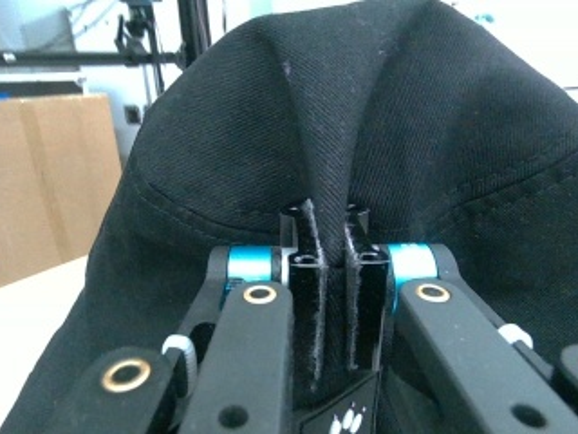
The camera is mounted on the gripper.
Query: Range to the spot at (369,290)?
1. 0.086m
2. 0.048m
Result: 1
Query: Tell me the distance from the viewpoint to the spot at (42,230).
1. 0.850m
2. 1.747m
Result: 2
Query: Can you tell how far the spot at (139,411) is from the camera?
1. 0.023m
2. 0.049m
3. 0.107m
4. 0.010m
Result: 2
Query: Is the camera more than 4m away from the spot at (76,75)?
1. No
2. Yes
Result: 1
Query: How far back from the lens is the spot at (64,176)?
1. 1.781m
2. 0.999m
Result: 1
Query: How far is the spot at (230,272) from me, looking through this camera?
1. 0.085m
2. 0.038m
3. 0.057m
4. 0.128m
Result: 1
Query: Give an estimate of the distance between the spot at (42,230) and the spot at (76,75).
1. 0.516m
2. 1.371m
3. 0.841m
4. 0.316m
Result: 3
Query: What's the camera's distance to the spot at (443,310)?
1. 0.069m
2. 0.035m
3. 0.017m
4. 0.136m
Result: 1
